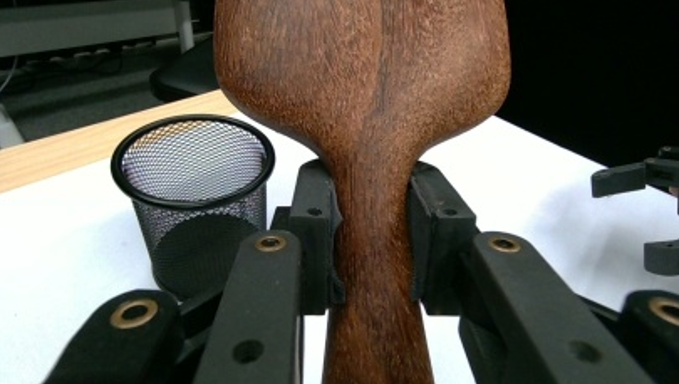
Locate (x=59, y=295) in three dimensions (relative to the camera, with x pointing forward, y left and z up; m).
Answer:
(0.240, 0.185, -0.069)

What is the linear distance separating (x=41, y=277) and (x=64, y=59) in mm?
2060

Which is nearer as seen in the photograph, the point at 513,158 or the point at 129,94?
the point at 513,158

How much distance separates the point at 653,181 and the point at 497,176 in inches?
5.49

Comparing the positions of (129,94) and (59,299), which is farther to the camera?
(129,94)

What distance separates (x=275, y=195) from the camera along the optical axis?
1.108 ft

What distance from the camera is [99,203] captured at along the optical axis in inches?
11.97

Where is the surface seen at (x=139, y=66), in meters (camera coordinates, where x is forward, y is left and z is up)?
(1.852, 1.020, 0.644)

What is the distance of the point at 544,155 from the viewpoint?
46.1 cm

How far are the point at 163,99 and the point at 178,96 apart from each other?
60 mm

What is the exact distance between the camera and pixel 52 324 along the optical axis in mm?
225

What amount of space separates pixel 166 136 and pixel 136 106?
5.199 feet

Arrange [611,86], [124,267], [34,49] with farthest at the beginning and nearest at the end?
[34,49] → [611,86] → [124,267]

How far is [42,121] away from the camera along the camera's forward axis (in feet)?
4.646

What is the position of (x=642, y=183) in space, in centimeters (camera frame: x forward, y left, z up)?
(30.3, -25.7, 0.7)

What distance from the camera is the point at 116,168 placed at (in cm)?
19.4

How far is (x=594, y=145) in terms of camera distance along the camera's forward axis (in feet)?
2.422

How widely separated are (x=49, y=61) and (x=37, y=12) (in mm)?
654

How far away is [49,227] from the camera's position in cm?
28.0

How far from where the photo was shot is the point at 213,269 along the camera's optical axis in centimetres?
22.9

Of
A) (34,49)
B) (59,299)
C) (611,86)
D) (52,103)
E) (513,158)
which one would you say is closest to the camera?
(59,299)

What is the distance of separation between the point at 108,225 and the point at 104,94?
165.1cm
